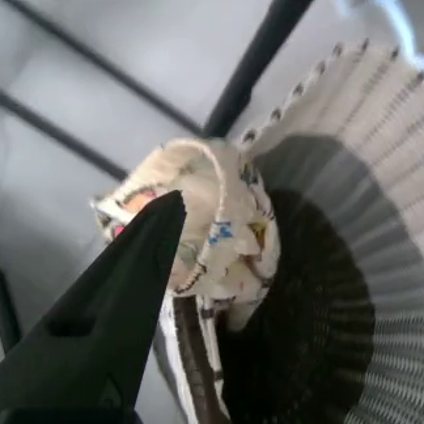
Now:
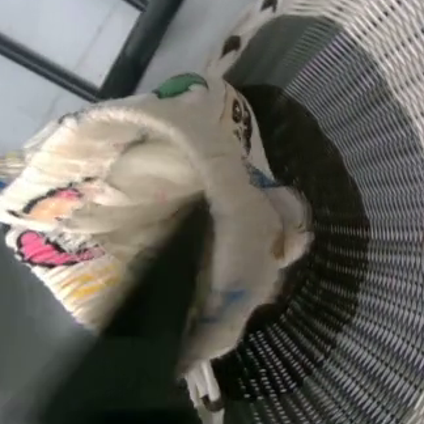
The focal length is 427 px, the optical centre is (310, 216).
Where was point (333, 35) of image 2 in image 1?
[337, 149]
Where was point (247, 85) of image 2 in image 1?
[274, 190]
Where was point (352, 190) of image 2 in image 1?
[360, 279]
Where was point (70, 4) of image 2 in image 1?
[146, 131]
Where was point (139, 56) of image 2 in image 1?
hidden
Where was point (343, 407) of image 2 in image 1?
out of view
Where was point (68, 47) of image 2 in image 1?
[140, 161]
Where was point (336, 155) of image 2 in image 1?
[346, 247]
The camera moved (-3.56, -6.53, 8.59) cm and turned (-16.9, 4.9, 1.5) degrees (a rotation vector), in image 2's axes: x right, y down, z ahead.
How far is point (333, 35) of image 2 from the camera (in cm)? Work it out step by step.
Match in image 1: (337, 149)
Lens distortion: small
Corrected for the turn = (337, 149) rotated by (16.9, -4.9, -1.5) degrees = (297, 9)
Parallax in x = 297 - 333 = -36 px
Pixels from centre = 297 - 310 = -13 px
Depth = (focal length * move right - pixels from centre * move ahead) / parallax = (427 * (-3.56) - (-13) * 8.59) / (-36) = (-1520.12 - (-111.67)) / (-36) = -1408.45 / (-36) = 39.1 cm
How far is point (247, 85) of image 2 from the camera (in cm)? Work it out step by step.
Match in image 1: (274, 190)
Lens distortion: small
Corrected for the turn = (274, 190) rotated by (16.9, -4.9, -1.5) degrees = (231, 58)
Parallax in y = 58 - 85 = -27 px
Pixels from centre = 58 - 216 = -158 px
Depth = (focal length * move down - pixels from centre * move ahead) / parallax = (427 * (-6.53) - (-158) * 8.59) / (-27) = (-2788.31 - (-1357.22)) / (-27) = -1431.09 / (-27) = 53.0 cm
